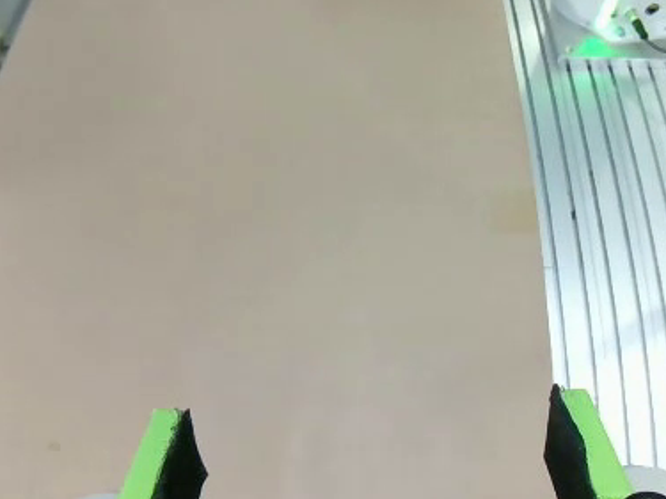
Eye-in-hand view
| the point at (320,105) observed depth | 24.8 inches. |
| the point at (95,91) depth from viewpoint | 26.3 inches. |
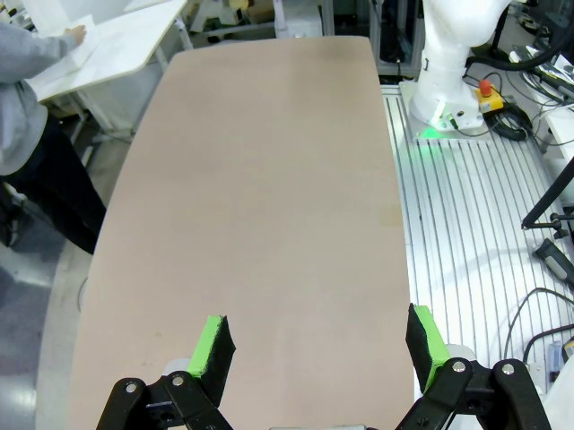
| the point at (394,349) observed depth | 17.6 inches. |
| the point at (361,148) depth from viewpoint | 25.0 inches. |
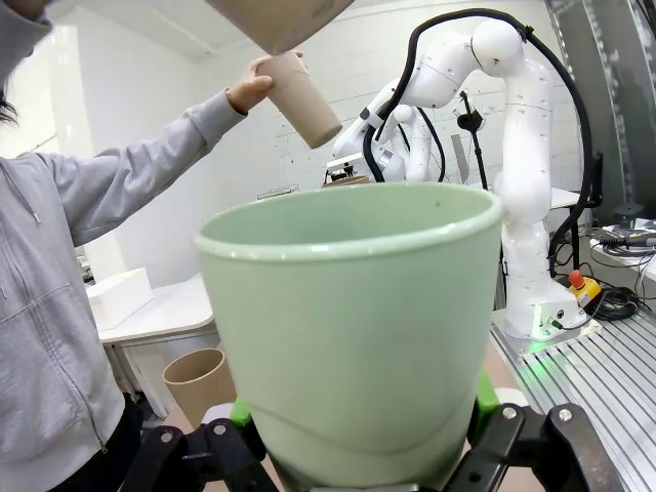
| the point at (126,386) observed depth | 88.2 inches. |
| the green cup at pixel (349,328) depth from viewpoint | 2.6 inches. |
